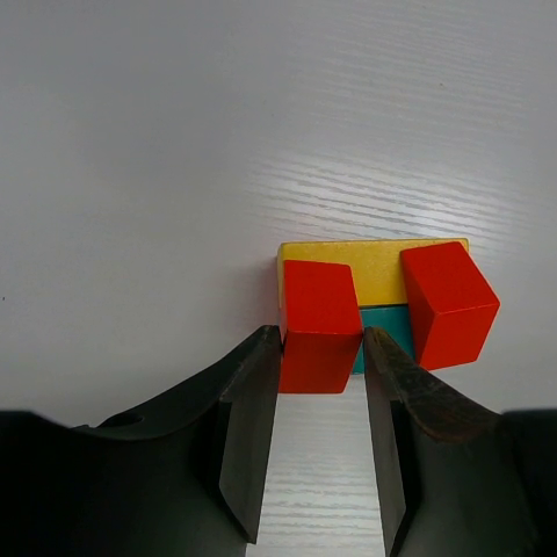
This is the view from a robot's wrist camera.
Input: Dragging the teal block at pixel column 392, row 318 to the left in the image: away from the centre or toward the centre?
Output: toward the centre
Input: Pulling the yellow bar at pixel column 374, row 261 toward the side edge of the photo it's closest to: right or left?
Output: right
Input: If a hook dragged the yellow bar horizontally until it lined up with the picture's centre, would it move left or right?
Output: left
